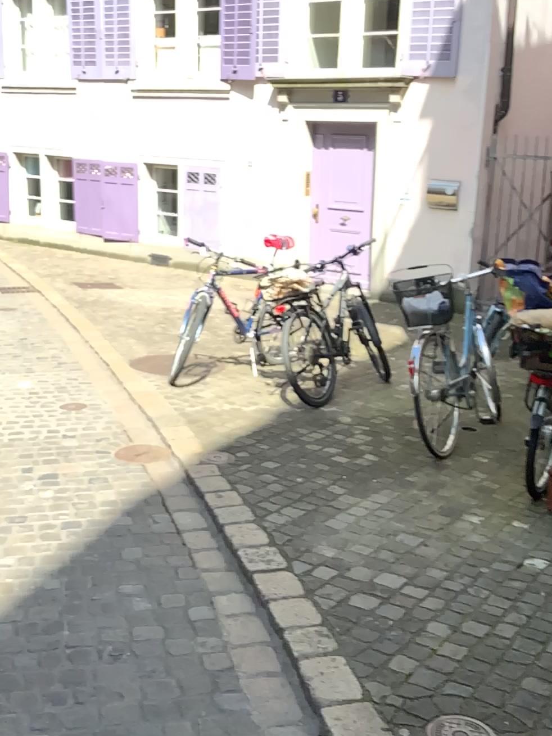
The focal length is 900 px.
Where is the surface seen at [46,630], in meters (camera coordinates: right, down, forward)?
(-0.76, 0.86, 3.04)

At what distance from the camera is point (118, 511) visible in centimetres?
405

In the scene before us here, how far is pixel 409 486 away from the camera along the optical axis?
447 centimetres

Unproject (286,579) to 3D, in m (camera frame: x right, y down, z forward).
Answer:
(0.04, 0.79, 3.43)

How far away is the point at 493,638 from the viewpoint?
304cm

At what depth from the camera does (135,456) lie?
187 inches

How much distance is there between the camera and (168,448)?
16.0ft

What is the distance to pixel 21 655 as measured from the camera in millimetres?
2884

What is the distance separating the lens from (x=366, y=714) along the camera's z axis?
8.52 ft

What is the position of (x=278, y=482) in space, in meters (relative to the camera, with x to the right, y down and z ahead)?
(0.01, 0.55, 4.42)

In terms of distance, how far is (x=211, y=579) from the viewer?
3434 mm

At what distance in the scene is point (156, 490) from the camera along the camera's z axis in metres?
4.30
